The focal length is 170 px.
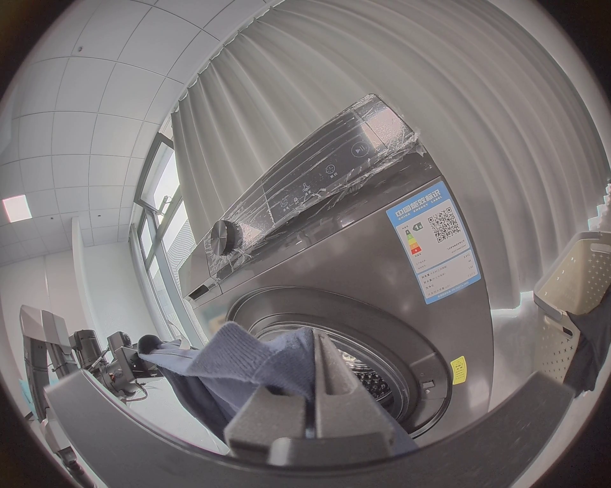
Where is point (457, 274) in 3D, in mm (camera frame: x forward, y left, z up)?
(129, -153, -32)

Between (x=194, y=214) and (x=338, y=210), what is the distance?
1320 mm

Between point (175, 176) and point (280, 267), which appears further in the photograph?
point (175, 176)

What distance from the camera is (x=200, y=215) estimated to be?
1.090 m

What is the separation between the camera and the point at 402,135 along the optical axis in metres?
0.126

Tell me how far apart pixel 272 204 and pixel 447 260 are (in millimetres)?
209

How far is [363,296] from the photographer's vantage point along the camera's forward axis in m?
0.179

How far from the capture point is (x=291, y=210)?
7.50 inches

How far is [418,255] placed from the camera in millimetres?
146

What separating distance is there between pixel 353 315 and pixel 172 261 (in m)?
2.820

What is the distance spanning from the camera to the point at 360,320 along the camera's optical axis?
19.1 centimetres

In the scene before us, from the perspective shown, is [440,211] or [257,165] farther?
[257,165]

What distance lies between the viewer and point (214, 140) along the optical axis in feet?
3.221

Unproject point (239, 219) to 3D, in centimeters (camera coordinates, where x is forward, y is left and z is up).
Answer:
(24.2, 10.2, 3.6)

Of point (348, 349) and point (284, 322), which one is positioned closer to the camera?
point (348, 349)

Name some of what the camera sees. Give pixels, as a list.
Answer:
- shirt (248, 364)

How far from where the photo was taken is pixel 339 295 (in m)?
0.194
